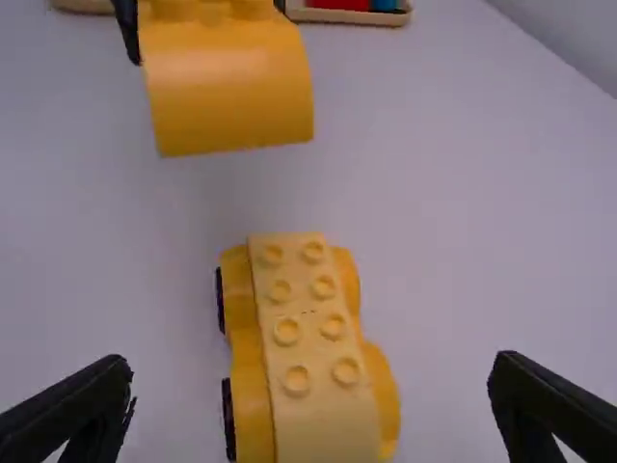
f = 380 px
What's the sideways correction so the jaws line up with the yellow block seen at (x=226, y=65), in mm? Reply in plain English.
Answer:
The side-to-side move that centers the gripper on the yellow block seen at (x=226, y=65) is 17 mm to the left.
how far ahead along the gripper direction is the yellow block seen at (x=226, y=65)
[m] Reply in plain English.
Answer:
The remaining forward travel before the fingers are even with the yellow block seen at (x=226, y=65) is 0.011 m.
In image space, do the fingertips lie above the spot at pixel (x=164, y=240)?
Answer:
No.
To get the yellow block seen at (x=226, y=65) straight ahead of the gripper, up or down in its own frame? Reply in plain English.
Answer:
In the gripper's own frame, the vertical direction toward the yellow block seen at (x=226, y=65) is up.
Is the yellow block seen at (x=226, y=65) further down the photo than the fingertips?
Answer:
No.
